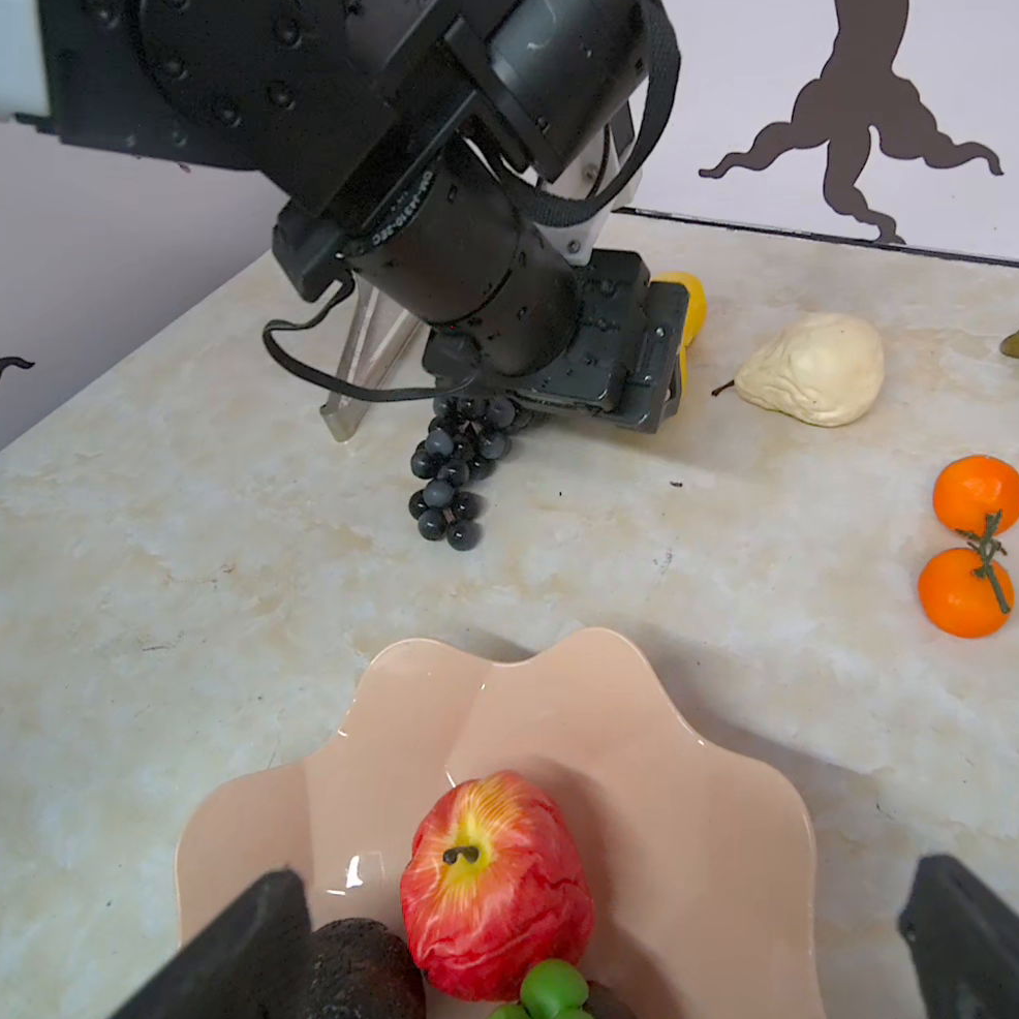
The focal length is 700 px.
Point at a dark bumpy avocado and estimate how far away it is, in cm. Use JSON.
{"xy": [362, 1005], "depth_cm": 21.2}
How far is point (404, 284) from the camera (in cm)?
23.9
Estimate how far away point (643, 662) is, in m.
0.29
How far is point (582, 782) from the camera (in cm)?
30.7
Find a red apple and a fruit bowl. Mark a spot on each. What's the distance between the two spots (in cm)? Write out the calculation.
Red apple: pixel (493, 884), depth ≈ 23.7 cm
Fruit bowl: pixel (685, 820), depth ≈ 28.0 cm
Gap in the image plane ≈ 7.1 cm
Depth gap = 28.0 − 23.7 = 4.3 cm
Straight-line distance = √(gap in the image plane² + depth gap²) = √(7.1² + 4.3²) = 8.3 cm
